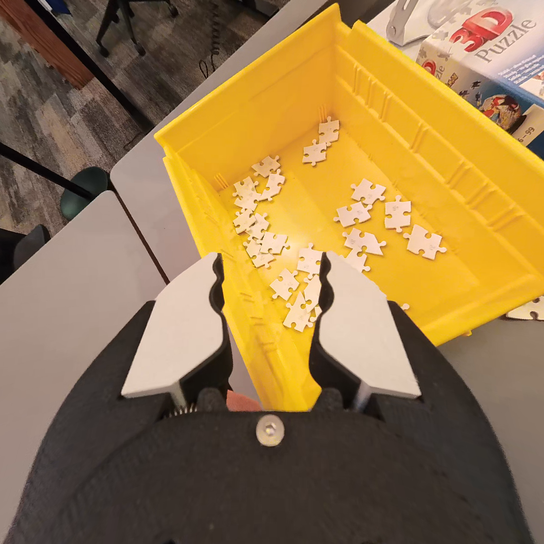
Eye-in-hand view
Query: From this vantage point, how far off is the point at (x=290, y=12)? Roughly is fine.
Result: Approximately 0.38 m.
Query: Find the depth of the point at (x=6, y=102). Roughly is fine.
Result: That's 2.14 m.
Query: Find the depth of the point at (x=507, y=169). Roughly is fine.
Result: Estimated at 0.15 m.
